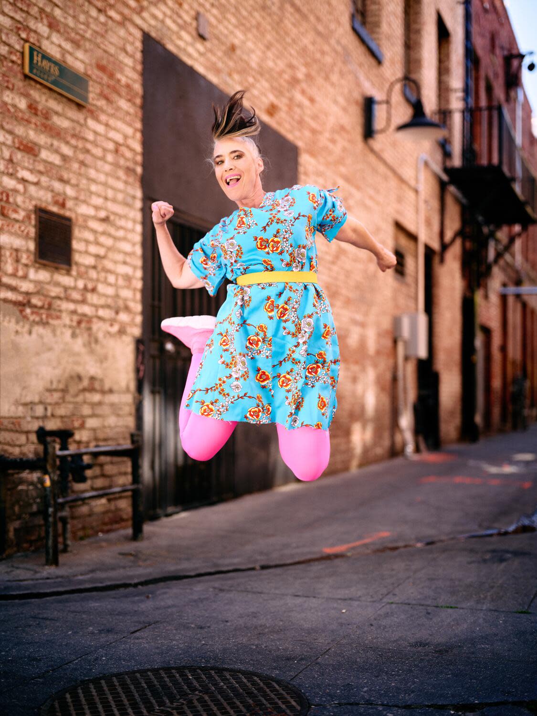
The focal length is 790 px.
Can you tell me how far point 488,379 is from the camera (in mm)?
20516

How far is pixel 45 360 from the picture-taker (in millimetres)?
5367

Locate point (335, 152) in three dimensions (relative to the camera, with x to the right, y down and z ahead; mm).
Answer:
(867, -2647, 10219)

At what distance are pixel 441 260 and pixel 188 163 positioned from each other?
9.24m

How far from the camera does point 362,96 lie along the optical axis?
1122 centimetres

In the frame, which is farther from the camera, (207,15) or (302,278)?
(207,15)

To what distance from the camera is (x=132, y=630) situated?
11.8 feet

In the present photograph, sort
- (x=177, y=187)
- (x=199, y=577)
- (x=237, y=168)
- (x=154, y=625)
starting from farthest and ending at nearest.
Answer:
(x=177, y=187), (x=199, y=577), (x=154, y=625), (x=237, y=168)

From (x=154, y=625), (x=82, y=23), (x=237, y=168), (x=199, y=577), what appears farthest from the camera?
(x=82, y=23)

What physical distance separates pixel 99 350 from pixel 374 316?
6.48m

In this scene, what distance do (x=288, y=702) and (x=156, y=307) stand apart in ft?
14.5

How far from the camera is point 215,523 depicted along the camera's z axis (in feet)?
21.5

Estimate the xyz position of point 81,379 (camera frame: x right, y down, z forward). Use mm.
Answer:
(-1348, 153, 5730)

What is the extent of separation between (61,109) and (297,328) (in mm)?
3426

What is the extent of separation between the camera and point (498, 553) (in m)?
5.34

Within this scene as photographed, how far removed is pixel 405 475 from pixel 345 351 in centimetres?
179

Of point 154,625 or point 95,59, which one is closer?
point 154,625

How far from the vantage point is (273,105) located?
8508 mm

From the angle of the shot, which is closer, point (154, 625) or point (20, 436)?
point (154, 625)

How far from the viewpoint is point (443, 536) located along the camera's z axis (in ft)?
19.6

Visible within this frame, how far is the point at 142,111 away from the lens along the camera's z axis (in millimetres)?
6410

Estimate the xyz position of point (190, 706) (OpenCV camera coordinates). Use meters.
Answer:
(-0.26, 1.18, 2.68)

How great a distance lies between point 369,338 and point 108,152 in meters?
6.23
